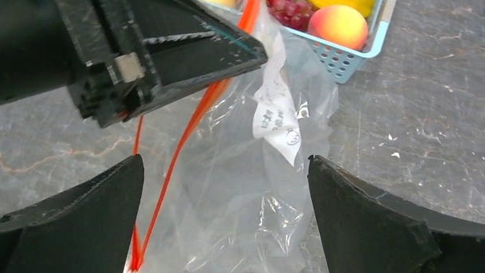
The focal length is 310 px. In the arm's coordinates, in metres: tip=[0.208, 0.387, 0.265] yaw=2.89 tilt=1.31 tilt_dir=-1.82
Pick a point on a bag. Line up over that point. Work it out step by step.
Bag: at (244, 196)
Where the gripper would land: (227, 221)
Offset right in the image ~ 0.021 m
Offset up in the image ~ 0.030 m
Image right, in the arm's axes = (cos(yaw), sin(yaw)) = (cos(2.89), sin(2.89)) = (-0.969, 0.249)
Image up, in the arm's axes = (-sin(yaw), cos(yaw)) = (-0.249, -0.969)
Move = offset right * image right + offset up * image up = 0.021 * (-0.969, 0.249) + 0.030 * (-0.249, -0.969) = (-0.028, -0.024) m
Target = tip + move = (0.208, 0.387) + (-0.028, -0.024) = (0.180, 0.363) m
Distance to move = sqrt((-0.028)**2 + (-0.024)**2) = 0.037 m
Lined up before the move (within 0.02 m)? 0.037 >= 0.02, so no
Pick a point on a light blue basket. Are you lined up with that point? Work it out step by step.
Light blue basket: at (389, 6)
Where the gripper would land: (227, 221)
Offset right in the image ~ 0.211 m
Offset up in the image ~ 0.259 m
Image right, in the arm's axes = (cos(yaw), sin(yaw)) = (cos(2.89), sin(2.89)) = (-0.969, 0.249)
Image up, in the arm's axes = (-sin(yaw), cos(yaw)) = (-0.249, -0.969)
Move = offset right * image right + offset up * image up = 0.211 * (-0.969, 0.249) + 0.259 * (-0.249, -0.969) = (-0.269, -0.198) m
Target = tip + move = (0.208, 0.387) + (-0.269, -0.198) = (-0.061, 0.189) m
Distance to move = sqrt((-0.269)**2 + (-0.198)**2) = 0.334 m
Lined up (within 0.02 m)? 0.334 >= 0.02, so no
